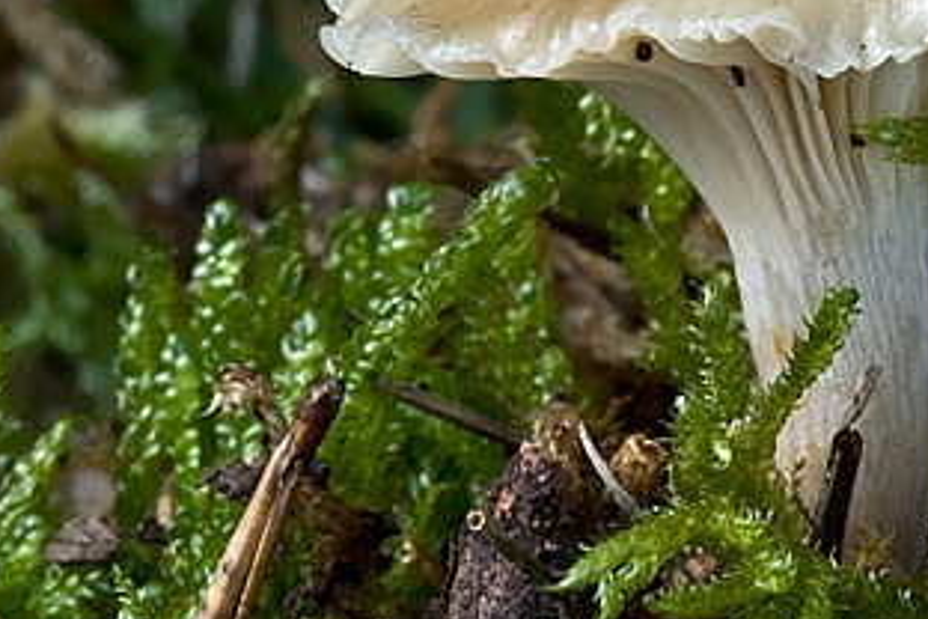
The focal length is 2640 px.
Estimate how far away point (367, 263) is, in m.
0.149
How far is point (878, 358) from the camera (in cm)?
12.8
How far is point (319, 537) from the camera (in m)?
0.131
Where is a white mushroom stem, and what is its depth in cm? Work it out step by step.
Pixel: (825, 248)
Edges: (748, 52), (920, 563)
Span in the image = sqrt((920 - 748)**2 + (563 - 52)**2) = 539 px
True span ~ 2.6 cm
Distance = focal length * true span / span in the image = 2640 * 2.6 / 539 = 12.7 cm
